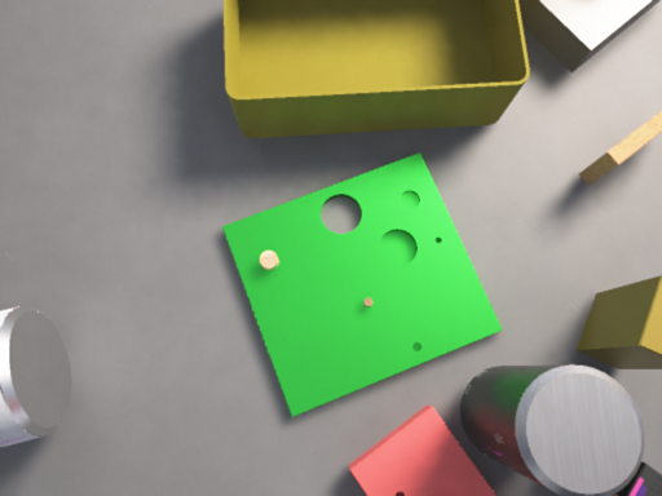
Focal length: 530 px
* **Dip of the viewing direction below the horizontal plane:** 77°
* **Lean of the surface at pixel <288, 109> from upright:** 0°
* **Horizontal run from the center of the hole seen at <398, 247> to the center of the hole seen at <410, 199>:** 4 cm
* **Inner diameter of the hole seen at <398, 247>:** 3 cm
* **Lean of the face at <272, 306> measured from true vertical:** 90°
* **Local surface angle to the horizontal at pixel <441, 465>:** 0°
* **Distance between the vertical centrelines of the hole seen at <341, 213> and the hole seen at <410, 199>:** 5 cm
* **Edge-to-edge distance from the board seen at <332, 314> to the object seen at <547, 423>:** 2 cm
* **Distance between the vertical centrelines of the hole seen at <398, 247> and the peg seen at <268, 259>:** 10 cm
